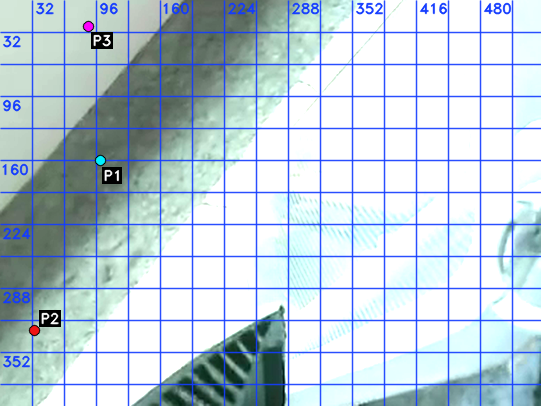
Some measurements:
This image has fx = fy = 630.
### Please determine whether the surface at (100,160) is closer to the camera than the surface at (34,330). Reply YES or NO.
NO

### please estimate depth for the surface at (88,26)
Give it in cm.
46.9 cm

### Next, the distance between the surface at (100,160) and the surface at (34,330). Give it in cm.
12.8 cm

